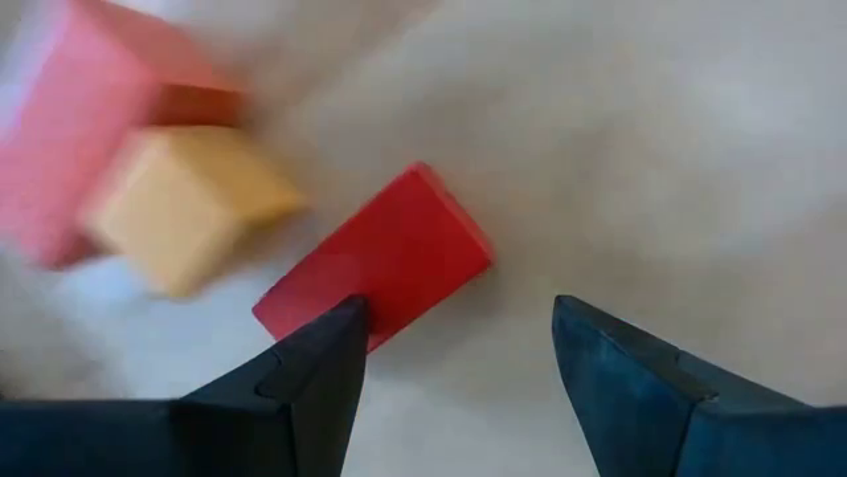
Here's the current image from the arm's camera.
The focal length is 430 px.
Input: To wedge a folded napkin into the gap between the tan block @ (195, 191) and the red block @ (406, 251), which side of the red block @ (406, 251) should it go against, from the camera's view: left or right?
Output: left
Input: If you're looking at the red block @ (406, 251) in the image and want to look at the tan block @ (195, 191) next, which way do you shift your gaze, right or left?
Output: left
